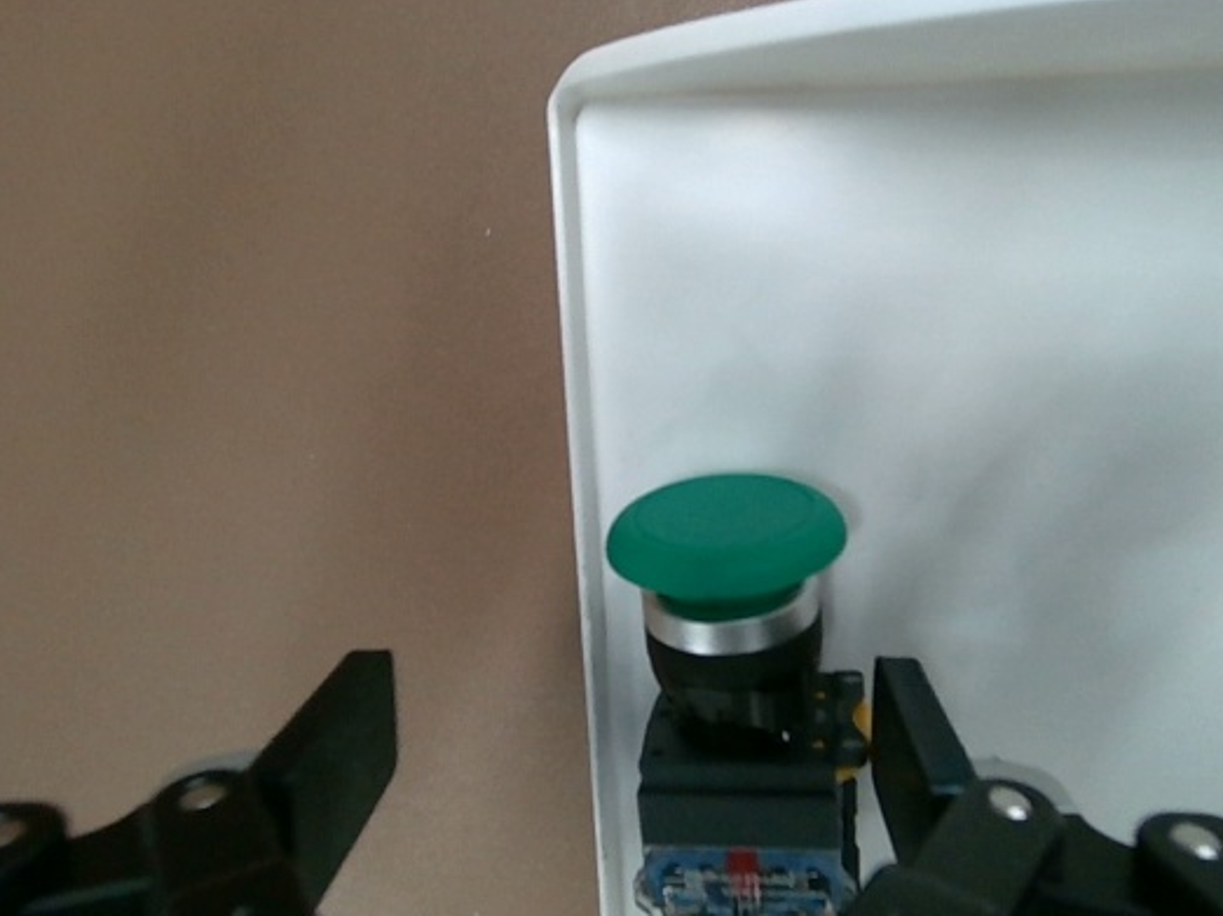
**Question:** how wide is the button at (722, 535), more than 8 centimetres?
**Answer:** No.

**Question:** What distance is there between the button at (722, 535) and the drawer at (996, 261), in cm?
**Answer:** It comes to 6.4 centimetres.

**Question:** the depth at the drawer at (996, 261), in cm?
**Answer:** Looks like 15.2 centimetres.

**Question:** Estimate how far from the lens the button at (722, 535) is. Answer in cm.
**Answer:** I'd say 14.3 centimetres.

